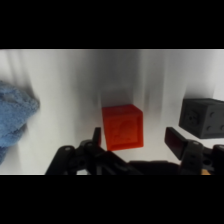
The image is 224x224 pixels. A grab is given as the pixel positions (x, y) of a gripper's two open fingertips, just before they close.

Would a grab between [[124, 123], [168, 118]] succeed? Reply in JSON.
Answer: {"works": false, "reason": "finger_hits_object"}

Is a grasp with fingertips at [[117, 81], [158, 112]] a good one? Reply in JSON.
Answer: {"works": false, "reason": "slips"}

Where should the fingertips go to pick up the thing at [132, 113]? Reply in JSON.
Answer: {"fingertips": [[97, 126], [143, 123]]}

